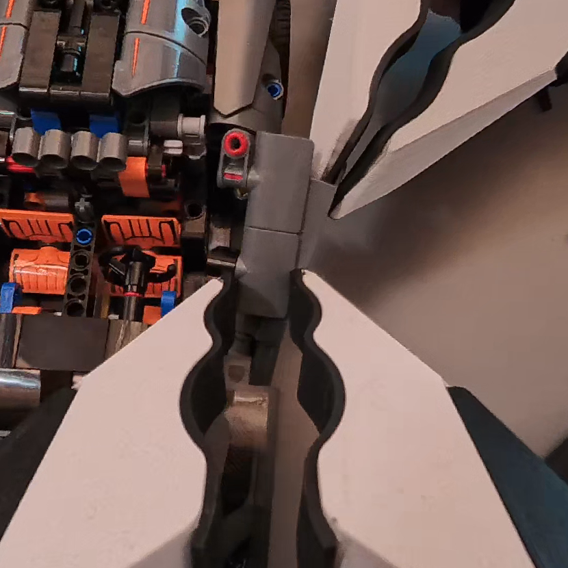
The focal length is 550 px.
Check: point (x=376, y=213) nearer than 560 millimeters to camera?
Yes
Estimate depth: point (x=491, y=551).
About 66 millimeters
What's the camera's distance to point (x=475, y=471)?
About 77 millimeters
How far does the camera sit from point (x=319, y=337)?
About 107 millimeters
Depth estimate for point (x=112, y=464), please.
About 76 millimeters
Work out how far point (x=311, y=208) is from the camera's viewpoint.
About 158 millimeters
